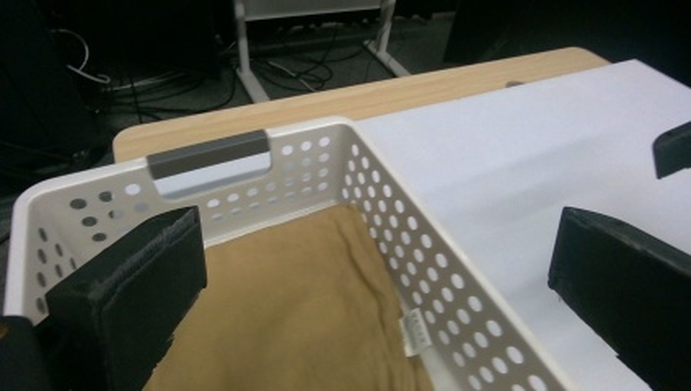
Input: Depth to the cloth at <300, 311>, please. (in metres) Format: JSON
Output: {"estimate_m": 0.231}
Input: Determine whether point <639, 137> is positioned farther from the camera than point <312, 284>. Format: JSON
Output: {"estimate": true}
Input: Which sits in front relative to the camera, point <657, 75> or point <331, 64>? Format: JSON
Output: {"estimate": "point <657, 75>"}
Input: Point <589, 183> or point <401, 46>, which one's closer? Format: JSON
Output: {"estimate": "point <589, 183>"}
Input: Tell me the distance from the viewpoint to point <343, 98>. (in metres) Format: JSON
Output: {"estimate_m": 0.472}
